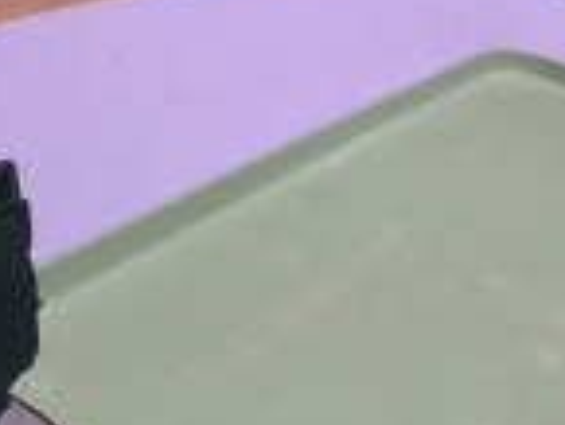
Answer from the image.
1. For this image, determine the depth of the tray located at (516,345).
About 294 millimeters
2. Check: the spot at (224,173) nearer than 700 millimeters to camera? Reply YES or NO.
YES
3. Please tell me whether the spot at (111,157) or the spot at (278,325) is farther from the camera.
The spot at (111,157)
4. How far back from the lens is the spot at (340,341)?
About 289 millimeters
5. is the spot at (37,150) behind the spot at (352,21) depth-wise
Reply YES or NO.
NO
6. Range to the spot at (368,212)?
About 356 millimeters
